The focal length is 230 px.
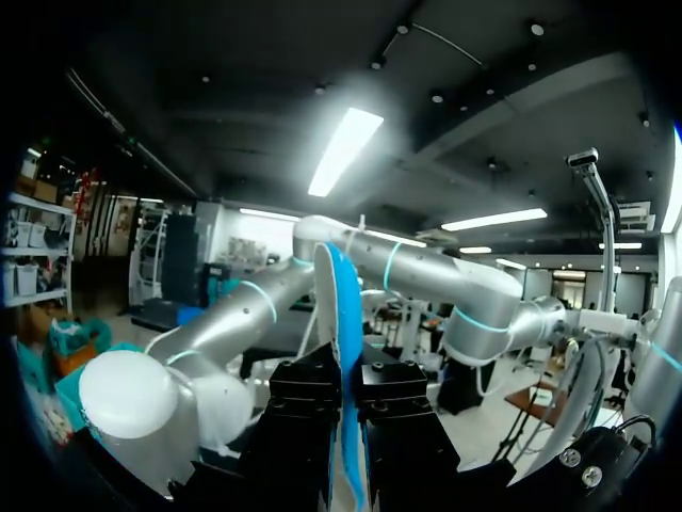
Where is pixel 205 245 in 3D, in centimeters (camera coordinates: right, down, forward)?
(-120.3, -13.9, 163.4)

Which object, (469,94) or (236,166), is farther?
(236,166)

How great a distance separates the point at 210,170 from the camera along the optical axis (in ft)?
12.894

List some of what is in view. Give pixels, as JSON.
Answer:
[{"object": "insole", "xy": [344, 320]}]

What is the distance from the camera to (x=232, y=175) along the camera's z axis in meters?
4.125

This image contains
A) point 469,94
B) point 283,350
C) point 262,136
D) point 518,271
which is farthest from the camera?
point 518,271

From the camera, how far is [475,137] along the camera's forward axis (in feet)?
6.831

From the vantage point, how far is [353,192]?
4.120 meters

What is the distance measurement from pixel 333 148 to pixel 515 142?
7.160 ft

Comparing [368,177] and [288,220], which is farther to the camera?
[288,220]

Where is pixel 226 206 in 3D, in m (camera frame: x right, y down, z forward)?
(-2.908, -1.344, 4.754)

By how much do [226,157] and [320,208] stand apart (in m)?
2.362

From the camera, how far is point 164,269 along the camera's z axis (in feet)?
4.498

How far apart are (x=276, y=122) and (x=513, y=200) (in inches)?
150.34

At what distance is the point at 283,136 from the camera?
2.704 metres

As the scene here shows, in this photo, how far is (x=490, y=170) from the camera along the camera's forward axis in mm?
2643

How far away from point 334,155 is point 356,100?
2.209 ft

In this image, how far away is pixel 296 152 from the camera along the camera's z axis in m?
3.109
